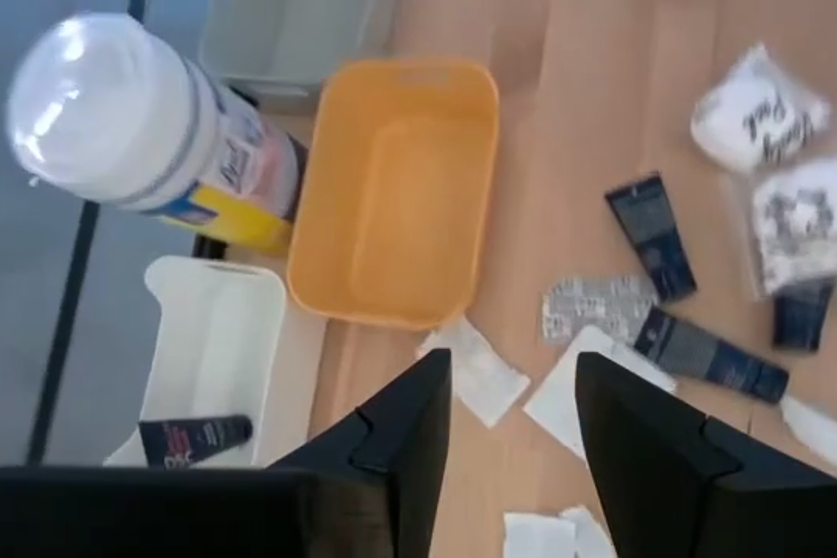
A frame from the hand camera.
The dark shave-butter tube at <690, 354> is located 303 millimetres from the end effector's fingertips.
To center on the small dark tube at <639, 200>, the arm must translate right.
The up/down move of the end effector in its own frame that lines it up with the small white sachet at <490, 385> is 163 millimetres down.
To be level with the small dark tube at <639, 200>, the gripper must still advance 303 millimetres.
